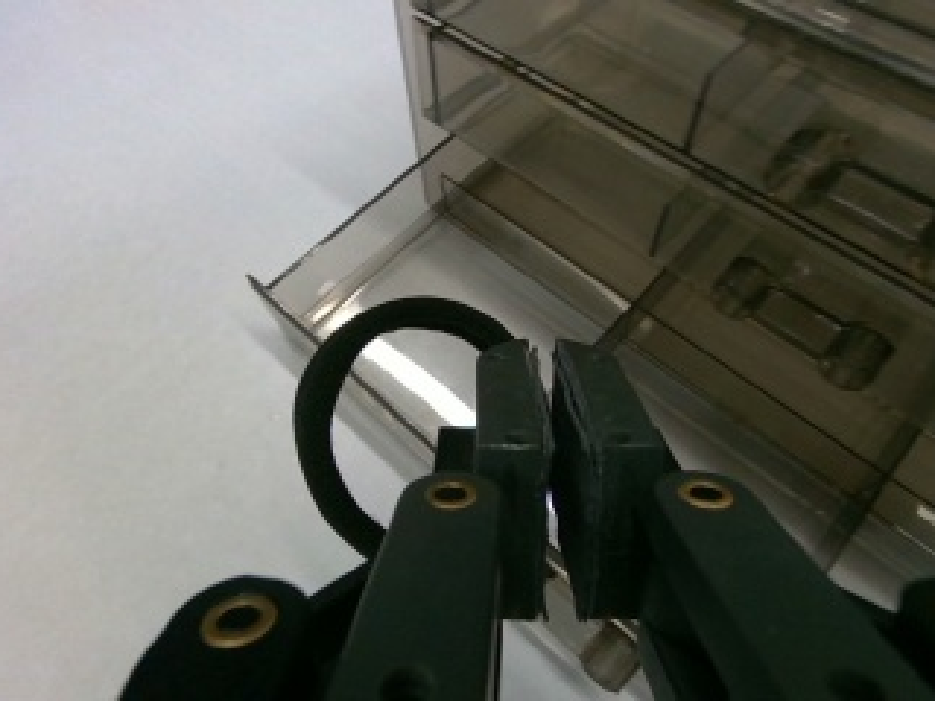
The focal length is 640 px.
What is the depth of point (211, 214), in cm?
21.9
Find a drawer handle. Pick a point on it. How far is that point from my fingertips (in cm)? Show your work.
Where the fingertips would meet: at (537, 387), depth ≈ 11.2 cm
Drawer handle: at (845, 346), depth ≈ 12.2 cm
Ahead = object depth - fingertip depth = 12.2 - 11.2 = 1.0 cm
Right of the fingertips ≈ 6.0 cm
Down from the fingertips ≈ -0.7 cm
Total distance = √(ahead² + right² + down²) = √(1.0² + 6.0² + (-0.7)²) = 6.1 cm
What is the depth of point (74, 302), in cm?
20.2
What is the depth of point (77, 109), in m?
0.250
